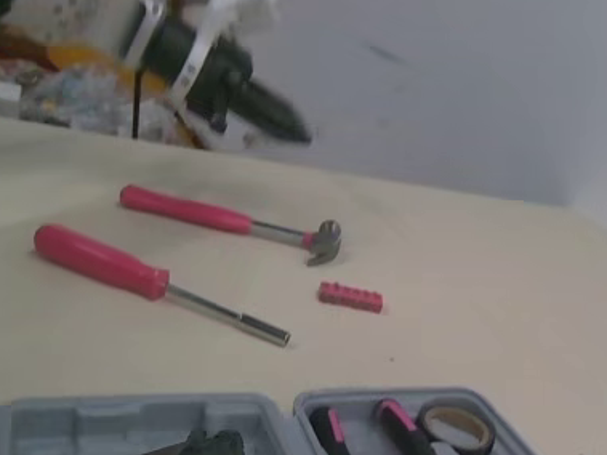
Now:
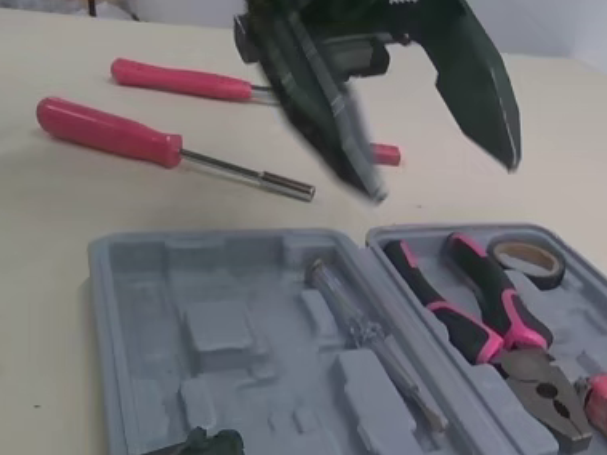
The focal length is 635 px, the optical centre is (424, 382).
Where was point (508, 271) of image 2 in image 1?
[436, 444]
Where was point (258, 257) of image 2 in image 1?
[177, 424]
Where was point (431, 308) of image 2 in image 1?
out of view
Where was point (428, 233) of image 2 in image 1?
[360, 397]
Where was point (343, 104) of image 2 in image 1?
moved
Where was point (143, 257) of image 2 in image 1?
[51, 424]
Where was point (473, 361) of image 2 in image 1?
out of view
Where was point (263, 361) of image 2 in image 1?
out of view
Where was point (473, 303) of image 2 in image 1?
out of view
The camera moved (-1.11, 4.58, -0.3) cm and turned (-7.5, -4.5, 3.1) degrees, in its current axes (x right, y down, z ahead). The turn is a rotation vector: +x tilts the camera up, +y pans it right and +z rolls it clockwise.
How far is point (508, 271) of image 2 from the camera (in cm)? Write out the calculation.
Same point in image 1: (436, 444)
Lens distortion: small
With the camera's turn undone = (436, 444) rotated by (7.5, 4.5, -3.1) degrees = (487, 359)
Disparity in y = 359 − 271 = 88 px
Pixels from centre = 359 − 382 = -23 px
Depth = (focal length × move down − pixels from centre × move ahead) ÷ disparity = (635 × 4.58 − (-23) × (-0.3)) ÷ 88 = (2908.3 − 6.9) ÷ 88 = 2901.4 ÷ 88 = 33.0 cm
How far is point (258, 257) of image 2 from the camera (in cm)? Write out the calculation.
Same point in image 1: (177, 424)
Lens distortion: small
With the camera's turn undone = (177, 424) rotated by (7.5, 4.5, -3.1) degrees = (233, 352)
Disparity in y = 352 − 257 = 95 px
Pixels from centre = 352 − 382 = -30 px
Depth = (focal length × move down − pixels from centre × move ahead) ÷ disparity = (635 × 4.58 − (-30) × (-0.3)) ÷ 95 = (2908.3 − 9) ÷ 95 = 2899.3 ÷ 95 = 30.5 cm
